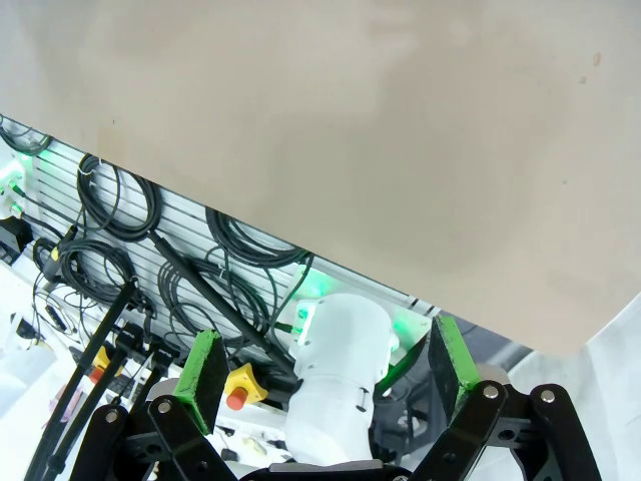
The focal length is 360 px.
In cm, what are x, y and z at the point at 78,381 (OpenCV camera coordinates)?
(-40.6, 22.0, 48.4)

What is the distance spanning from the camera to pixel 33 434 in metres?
0.877

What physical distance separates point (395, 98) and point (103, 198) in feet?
1.822

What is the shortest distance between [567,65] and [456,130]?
10.8 centimetres

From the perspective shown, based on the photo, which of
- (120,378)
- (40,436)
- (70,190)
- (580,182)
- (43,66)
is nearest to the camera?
(580,182)

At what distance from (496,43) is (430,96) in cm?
6.7

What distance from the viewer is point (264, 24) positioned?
0.239m

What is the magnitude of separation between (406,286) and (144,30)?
35.2 centimetres

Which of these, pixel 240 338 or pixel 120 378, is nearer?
pixel 240 338

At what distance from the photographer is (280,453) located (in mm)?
857

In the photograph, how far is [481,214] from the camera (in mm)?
295

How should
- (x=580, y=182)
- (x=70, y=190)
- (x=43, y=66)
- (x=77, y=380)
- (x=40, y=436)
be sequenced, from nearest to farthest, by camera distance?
(x=580, y=182) < (x=43, y=66) < (x=77, y=380) < (x=70, y=190) < (x=40, y=436)

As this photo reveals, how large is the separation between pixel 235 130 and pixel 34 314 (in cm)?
96.3

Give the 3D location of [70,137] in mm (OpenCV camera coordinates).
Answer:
(-293, -131, 339)

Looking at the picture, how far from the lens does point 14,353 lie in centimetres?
67.2

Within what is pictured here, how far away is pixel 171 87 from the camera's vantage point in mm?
284

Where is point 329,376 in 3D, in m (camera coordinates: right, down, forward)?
(0.010, 0.170, 0.468)

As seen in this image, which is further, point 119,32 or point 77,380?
point 77,380

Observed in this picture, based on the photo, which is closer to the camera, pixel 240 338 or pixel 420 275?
pixel 420 275

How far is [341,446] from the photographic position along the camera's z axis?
398 mm

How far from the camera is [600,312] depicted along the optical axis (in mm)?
322

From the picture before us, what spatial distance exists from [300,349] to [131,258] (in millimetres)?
389

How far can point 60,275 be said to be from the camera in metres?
0.723
